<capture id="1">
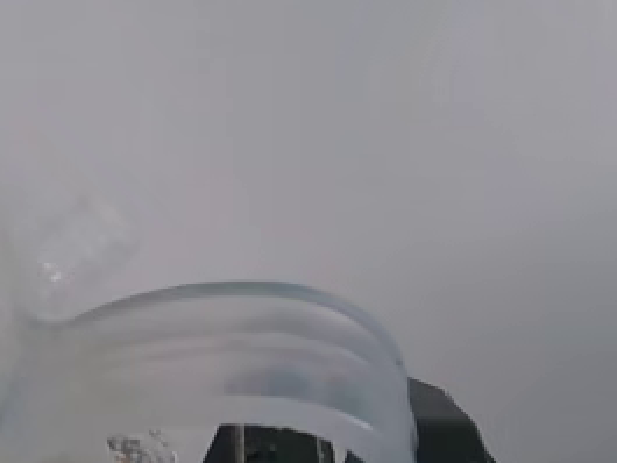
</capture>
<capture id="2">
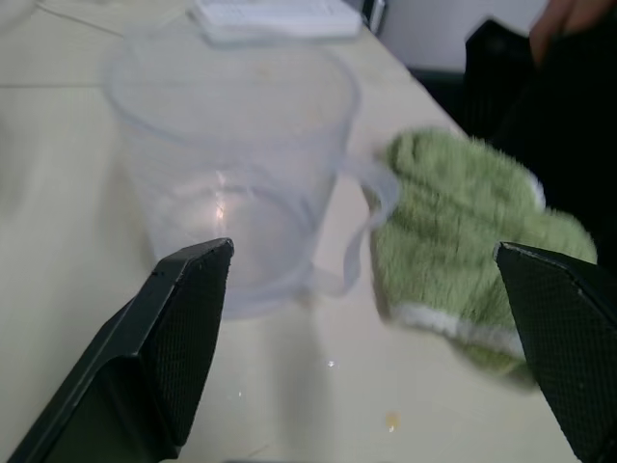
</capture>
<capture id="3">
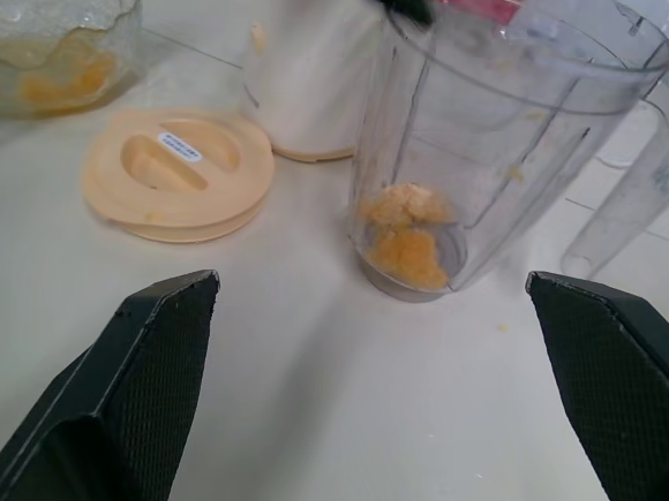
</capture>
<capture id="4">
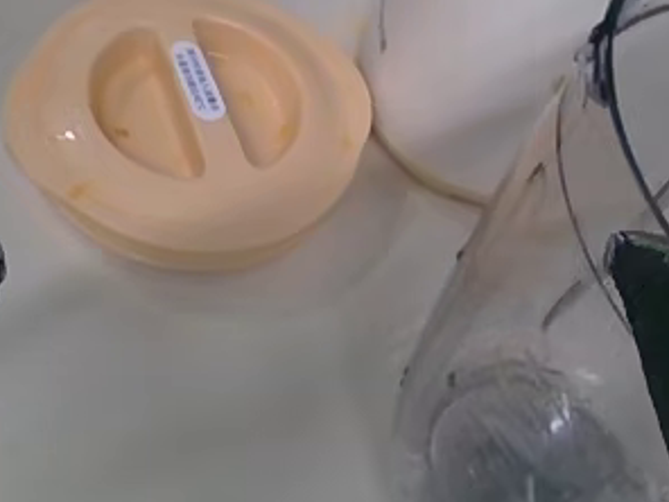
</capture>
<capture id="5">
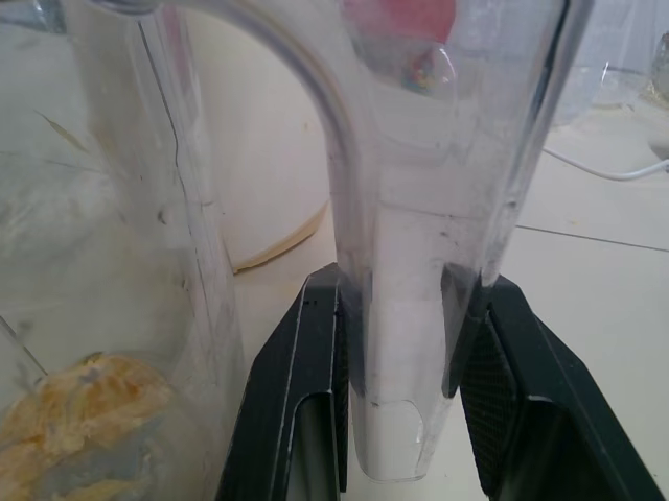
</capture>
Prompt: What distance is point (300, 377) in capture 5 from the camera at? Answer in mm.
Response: 62 millimeters

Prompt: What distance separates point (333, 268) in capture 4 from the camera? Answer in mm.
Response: 331 millimeters

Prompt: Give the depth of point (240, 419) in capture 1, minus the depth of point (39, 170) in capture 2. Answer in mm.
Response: -159 millimeters

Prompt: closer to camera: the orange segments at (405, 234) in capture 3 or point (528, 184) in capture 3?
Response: point (528, 184) in capture 3

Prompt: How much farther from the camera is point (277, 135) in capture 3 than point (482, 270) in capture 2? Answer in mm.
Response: 161 millimeters

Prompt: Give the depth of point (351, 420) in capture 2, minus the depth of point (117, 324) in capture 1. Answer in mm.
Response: 88 millimeters

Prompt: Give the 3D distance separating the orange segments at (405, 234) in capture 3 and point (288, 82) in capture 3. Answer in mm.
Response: 157 millimeters

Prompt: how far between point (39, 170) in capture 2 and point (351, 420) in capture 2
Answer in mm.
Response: 231 millimeters

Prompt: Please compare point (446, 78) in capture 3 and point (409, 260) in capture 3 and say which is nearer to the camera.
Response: point (446, 78) in capture 3

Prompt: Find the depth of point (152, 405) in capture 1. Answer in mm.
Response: 75 millimeters

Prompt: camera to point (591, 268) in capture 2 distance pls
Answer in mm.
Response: 73 millimeters

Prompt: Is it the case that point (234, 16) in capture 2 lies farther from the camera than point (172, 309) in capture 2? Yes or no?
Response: yes

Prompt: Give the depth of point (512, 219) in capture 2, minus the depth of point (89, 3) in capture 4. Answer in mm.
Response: -113 millimeters

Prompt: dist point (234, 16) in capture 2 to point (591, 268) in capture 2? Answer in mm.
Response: 433 millimeters

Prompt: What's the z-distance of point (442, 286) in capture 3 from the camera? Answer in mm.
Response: 282 millimeters

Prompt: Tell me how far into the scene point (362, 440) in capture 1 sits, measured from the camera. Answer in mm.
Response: 71 millimeters

